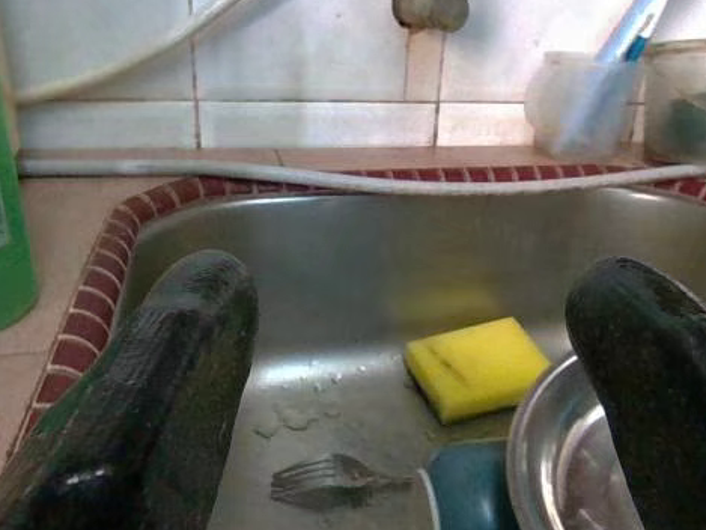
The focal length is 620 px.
Is the point at (449, 231) further away from the camera than the fork at (331, 482)? Format: JSON
Answer:
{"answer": true}
At what distance from the camera does the point at (690, 47) appear in inches? Format: JSON
Answer:
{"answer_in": 16.6}
Say how far the point at (118, 5) is from the fork at (331, 482). (Unit: inches) Format: JSON
Answer:
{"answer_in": 13.2}
